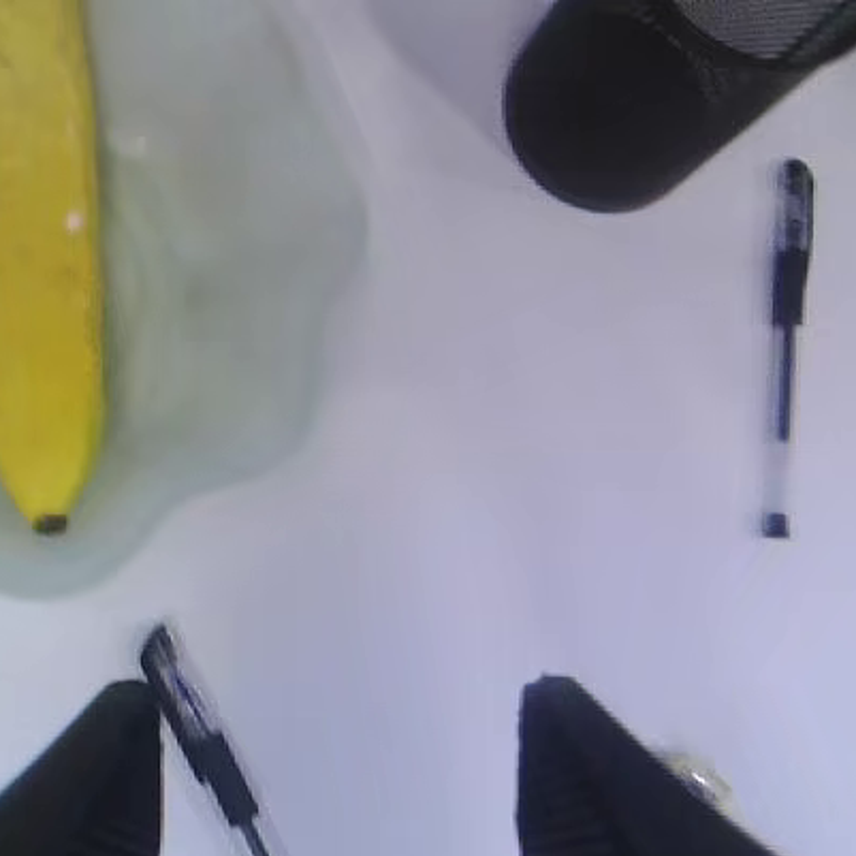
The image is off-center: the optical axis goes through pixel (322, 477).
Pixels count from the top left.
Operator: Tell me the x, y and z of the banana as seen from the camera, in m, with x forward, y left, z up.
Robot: [0.317, 0.088, 0.117]
